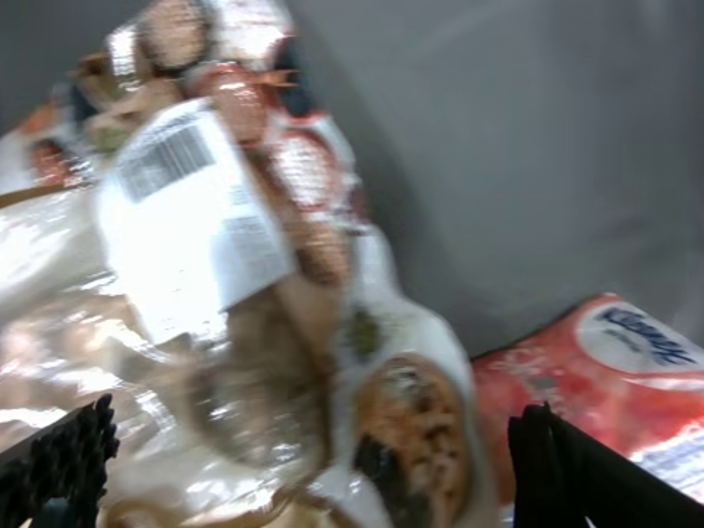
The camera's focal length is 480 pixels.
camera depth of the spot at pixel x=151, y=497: 13 cm
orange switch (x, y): no orange switch in this image
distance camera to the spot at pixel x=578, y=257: 15 cm
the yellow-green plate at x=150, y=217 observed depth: no yellow-green plate in this image
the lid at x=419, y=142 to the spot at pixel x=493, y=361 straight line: not in frame
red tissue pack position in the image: x=634, y=396
